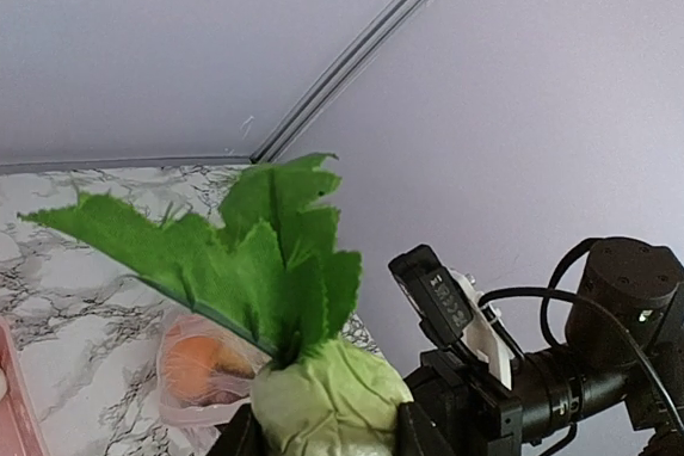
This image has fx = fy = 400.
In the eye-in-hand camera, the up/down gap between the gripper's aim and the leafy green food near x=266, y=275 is 0.038m up.
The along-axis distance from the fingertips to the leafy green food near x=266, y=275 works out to 0.011m.
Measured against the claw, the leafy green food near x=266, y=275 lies left.
